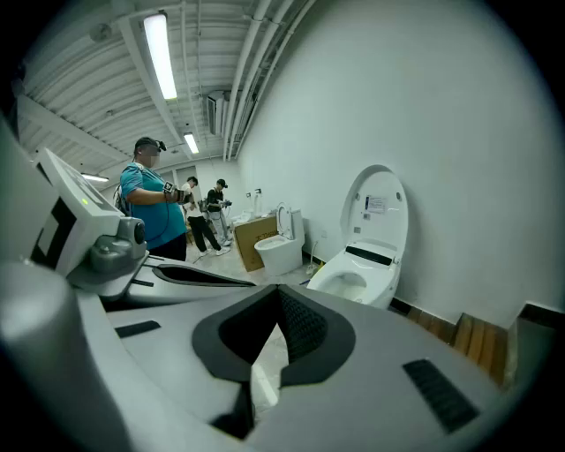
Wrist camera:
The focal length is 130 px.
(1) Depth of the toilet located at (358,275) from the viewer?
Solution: approximately 67.1 cm
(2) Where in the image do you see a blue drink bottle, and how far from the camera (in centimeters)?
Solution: This photo doesn't show any blue drink bottle.
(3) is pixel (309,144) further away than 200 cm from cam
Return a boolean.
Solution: false
